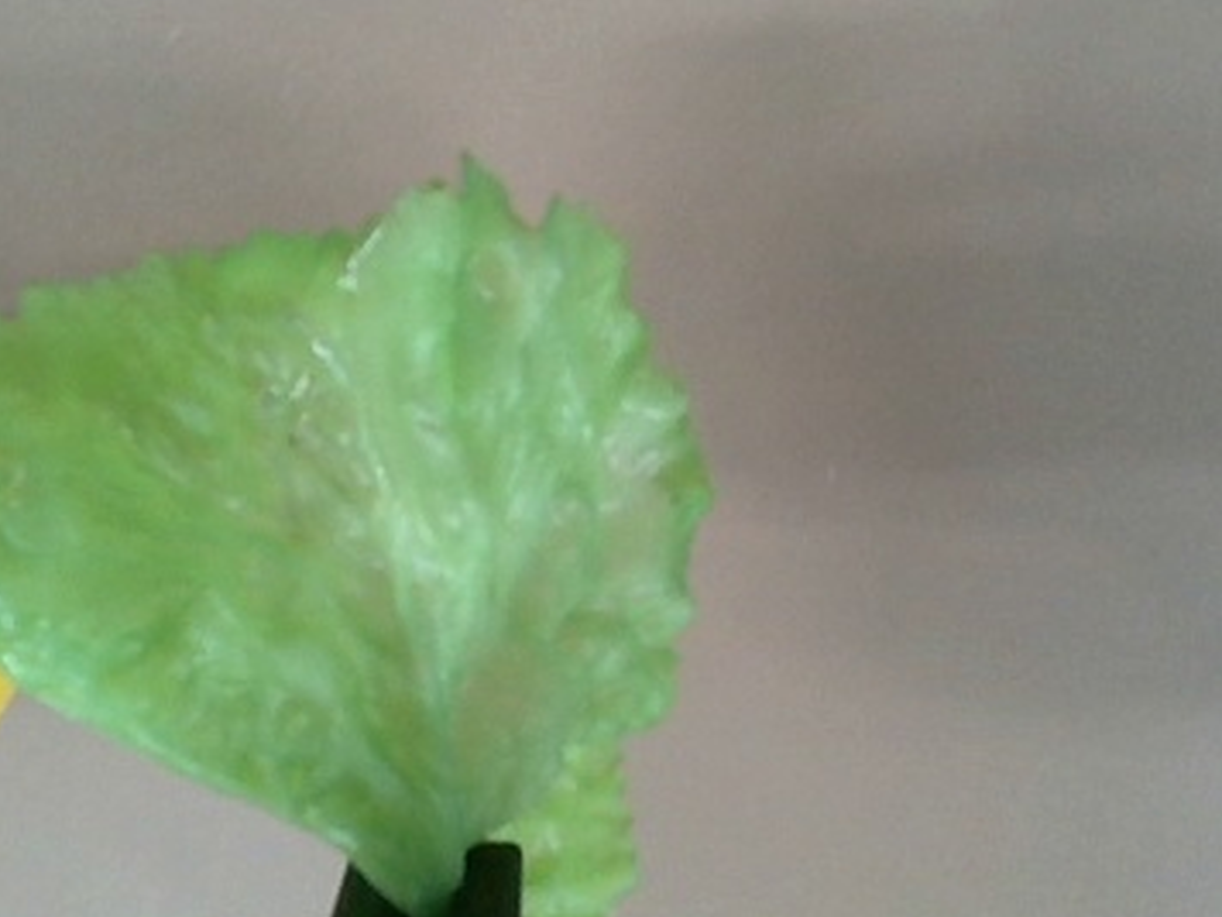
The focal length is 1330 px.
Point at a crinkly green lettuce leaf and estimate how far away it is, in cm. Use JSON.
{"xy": [327, 516], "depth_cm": 14.3}
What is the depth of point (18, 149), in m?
0.266
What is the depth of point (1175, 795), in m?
0.320
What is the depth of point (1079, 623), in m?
0.294
